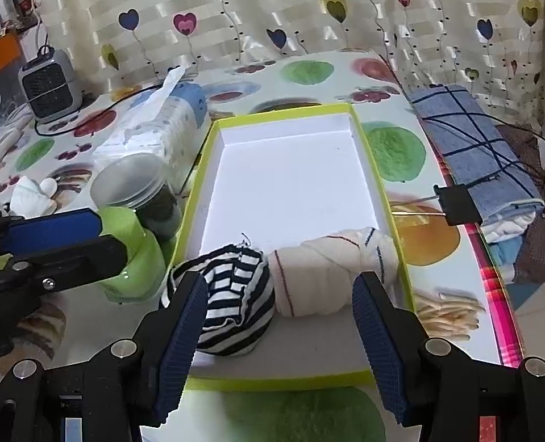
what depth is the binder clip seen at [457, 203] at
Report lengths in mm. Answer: 274
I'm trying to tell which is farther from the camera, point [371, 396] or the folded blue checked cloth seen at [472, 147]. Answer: folded blue checked cloth seen at [472, 147]
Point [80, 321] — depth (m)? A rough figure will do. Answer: 0.25
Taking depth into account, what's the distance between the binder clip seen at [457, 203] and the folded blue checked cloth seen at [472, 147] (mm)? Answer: 403
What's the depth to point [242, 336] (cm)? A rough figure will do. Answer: 21
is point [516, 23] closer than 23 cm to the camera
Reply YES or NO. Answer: NO
